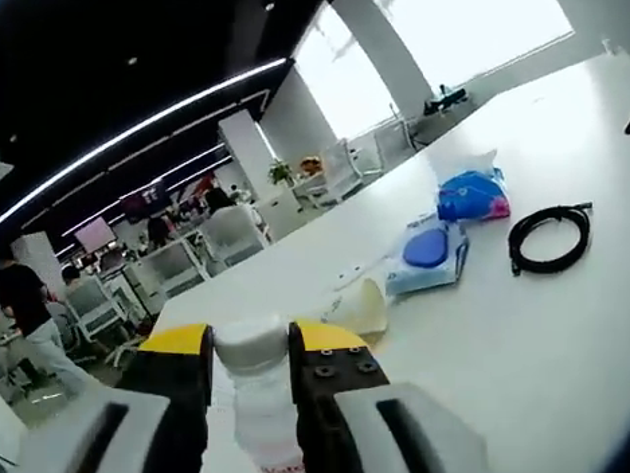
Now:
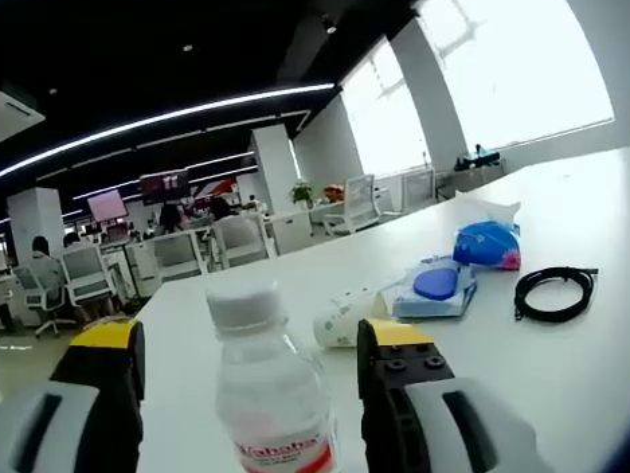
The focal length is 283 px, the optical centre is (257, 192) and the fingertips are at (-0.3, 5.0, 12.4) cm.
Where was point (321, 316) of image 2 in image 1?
[317, 311]
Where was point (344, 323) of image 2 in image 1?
[340, 315]
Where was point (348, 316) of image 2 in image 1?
[341, 308]
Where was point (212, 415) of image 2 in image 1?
[235, 445]
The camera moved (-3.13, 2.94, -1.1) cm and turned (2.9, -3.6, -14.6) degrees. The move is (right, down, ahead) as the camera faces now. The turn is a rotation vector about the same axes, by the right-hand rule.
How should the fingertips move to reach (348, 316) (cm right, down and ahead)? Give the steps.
Match in image 1: (341, 308)
Lens distortion: large, but it has little effect on this depth
With the camera's turn undone = (341, 308) rotated by (-2.9, 3.6, 14.6) degrees = (327, 348)
Parallax in y = 348 − 316 = 32 px
Pixels from centre = 348 − 192 = 156 px
Depth = (focal length × move down − pixels from centre × move ahead) ÷ parallax = (283 × 2.94 − 156 × (-1.1)) ÷ 32 = (832.02 − (-171.6)) ÷ 32 = 1003.62 ÷ 32 = 31.4 cm
Right of the camera ≈ 11.4 cm
Down from the camera ≈ 15.5 cm
Offset = (right, down, depth) − fingertips = (11.4, 15.5, 31.4) − (-0.3, 5.0, 12.4) = (11.7, 10.5, 19.0) cm
Between the fingers? no
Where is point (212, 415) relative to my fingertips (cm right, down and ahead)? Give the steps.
Match in image 1: (235, 445)
Lens distortion: too large to triangulate
Depth ≈ 23.3 cm
Right of the camera ≈ -4.8 cm
Down from the camera ≈ 24.3 cm
Offset = (right, down, depth) − fingertips = (-4.8, 24.3, 23.3) − (-0.3, 5.0, 12.4) = (-4.5, 19.3, 10.9) cm
Between the fingers? no
